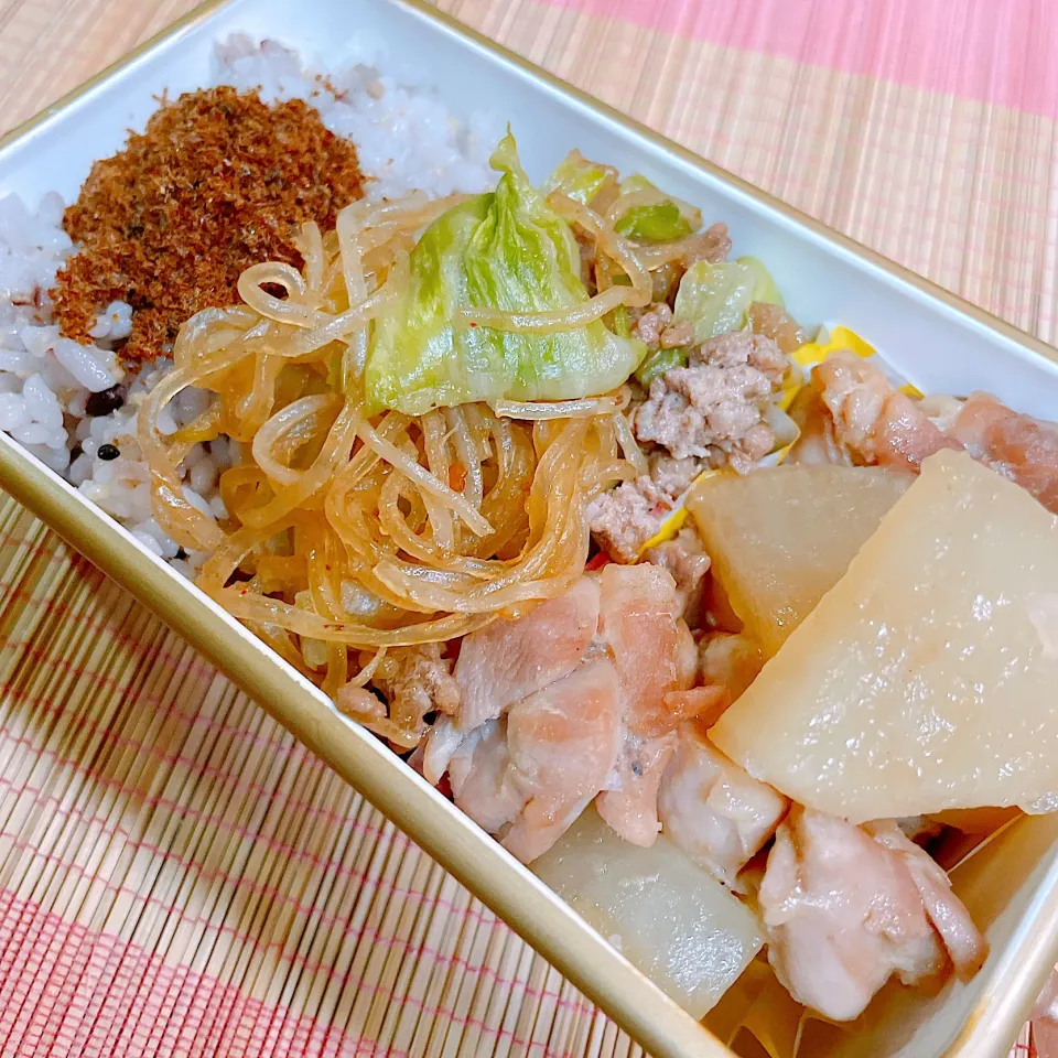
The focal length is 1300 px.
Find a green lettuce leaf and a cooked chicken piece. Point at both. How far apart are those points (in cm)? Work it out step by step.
Green lettuce leaf: at (508, 281), depth ≈ 19.9 cm
Cooked chicken piece: at (646, 689), depth ≈ 19.0 cm
Gap in the image plane ≈ 6.5 cm
Depth gap = 19.9 - 19.0 = 0.9 cm
Total distance = sqrt(gap in the image plane^2 + depth gap^2) = sqrt(6.5^2 + 0.9^2) = 6.6 cm
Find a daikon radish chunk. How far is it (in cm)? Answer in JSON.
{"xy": [654, 909], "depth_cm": 18.2}
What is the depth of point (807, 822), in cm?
17.7
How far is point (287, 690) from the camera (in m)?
0.180
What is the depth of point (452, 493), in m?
0.198
